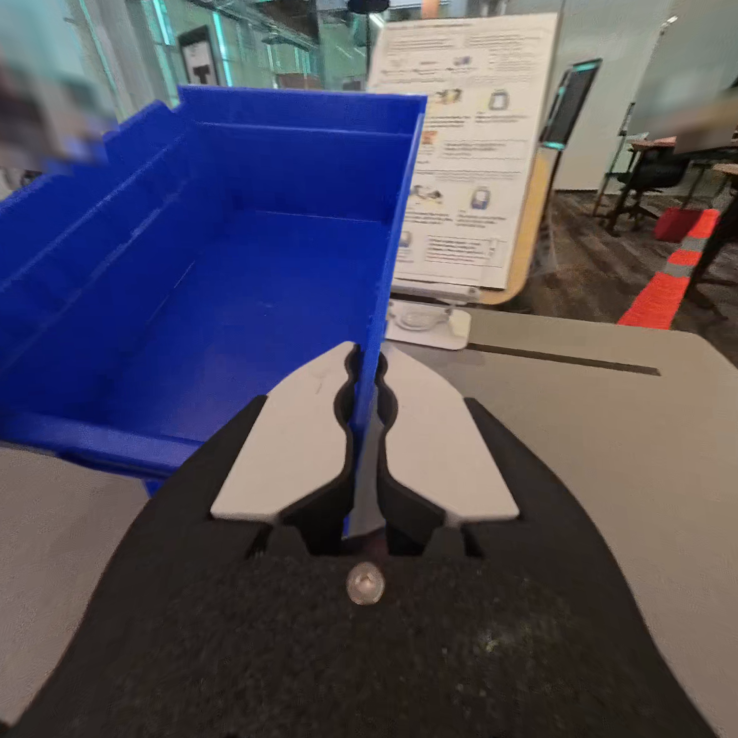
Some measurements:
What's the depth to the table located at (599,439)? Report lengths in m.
~0.42 m
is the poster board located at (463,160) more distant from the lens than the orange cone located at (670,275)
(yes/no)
no
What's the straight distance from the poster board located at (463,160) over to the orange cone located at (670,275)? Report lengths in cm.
~167 cm
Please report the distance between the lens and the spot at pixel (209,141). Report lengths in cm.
~28 cm
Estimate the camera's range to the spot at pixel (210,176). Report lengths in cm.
~29 cm
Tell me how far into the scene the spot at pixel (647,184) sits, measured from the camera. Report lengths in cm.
~344 cm
